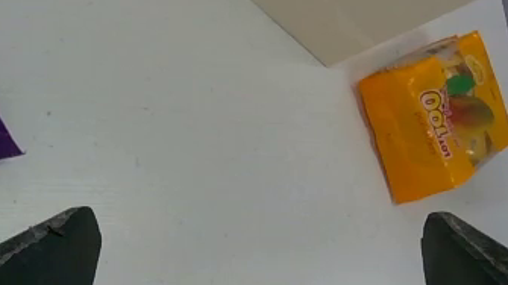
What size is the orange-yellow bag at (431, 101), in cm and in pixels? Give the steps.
Real size: about 13.3 cm
Edge pixels: (416, 54), (459, 184)
Apparent size = sqrt((459 - 416)^2 + (184 - 54)^2) = 137 px
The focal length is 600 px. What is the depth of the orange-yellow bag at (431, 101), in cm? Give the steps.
Depth = focal length * real size / apparent size = 600 * 13.3 / 137 = 58.2 cm
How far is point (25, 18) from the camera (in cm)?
38.9
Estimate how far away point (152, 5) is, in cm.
45.7
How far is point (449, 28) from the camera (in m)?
0.742
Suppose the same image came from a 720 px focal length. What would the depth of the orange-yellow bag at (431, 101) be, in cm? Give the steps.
Depth = focal length * real size / apparent size = 720 * 13.3 / 137 = 69.9 cm
